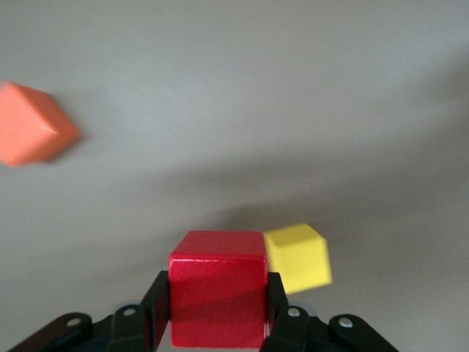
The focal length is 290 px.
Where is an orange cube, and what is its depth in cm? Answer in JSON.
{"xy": [33, 134], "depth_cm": 22.7}
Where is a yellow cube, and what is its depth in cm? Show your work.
Position in the image: (297, 259)
Endpoints: (291, 226), (305, 290)
Size in the image = √((305 - 291)² + (290 - 226)²) = 66 px
True size ≈ 6.6 cm
Distance = focal length · true size / size in the image = 290 · 6.6 / 66 = 29.0 cm
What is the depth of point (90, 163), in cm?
28.1
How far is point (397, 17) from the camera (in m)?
0.291
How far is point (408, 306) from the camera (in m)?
0.355
